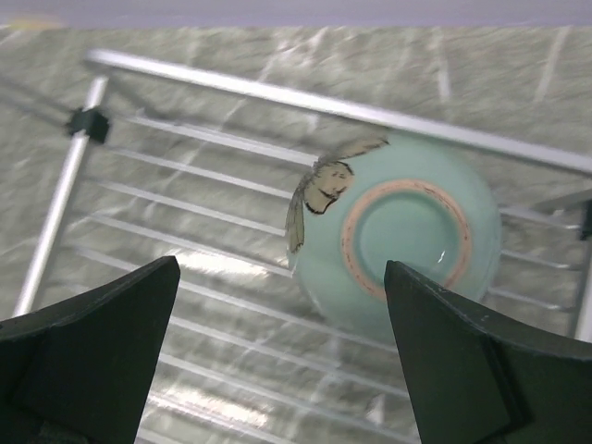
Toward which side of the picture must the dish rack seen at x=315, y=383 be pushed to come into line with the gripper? left
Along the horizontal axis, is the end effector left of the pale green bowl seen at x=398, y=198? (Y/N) Y
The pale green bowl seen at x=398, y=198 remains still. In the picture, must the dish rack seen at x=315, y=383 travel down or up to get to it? up
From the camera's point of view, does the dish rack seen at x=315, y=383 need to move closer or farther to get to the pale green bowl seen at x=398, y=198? closer
